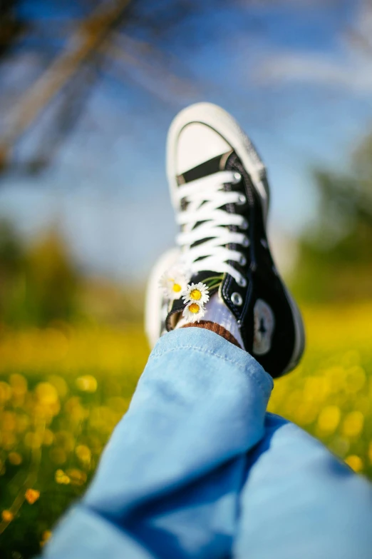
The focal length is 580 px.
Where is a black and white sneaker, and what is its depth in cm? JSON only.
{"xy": [231, 233], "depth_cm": 47.6}
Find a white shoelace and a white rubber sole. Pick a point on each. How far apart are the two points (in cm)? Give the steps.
White shoelace: pixel (211, 225), depth ≈ 49.0 cm
White rubber sole: pixel (248, 163), depth ≈ 51.1 cm
Offset in the image plane ≈ 6.5 cm
Depth offset = 51.1 - 49.0 = 2.1 cm
Distance = √(offset in the image plane² + depth offset²) = √(6.5² + 2.1²) = 6.8 cm
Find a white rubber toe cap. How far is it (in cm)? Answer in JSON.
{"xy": [198, 146], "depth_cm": 53.5}
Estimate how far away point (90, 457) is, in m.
0.426
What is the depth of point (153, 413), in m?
0.300
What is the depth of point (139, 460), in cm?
28.6
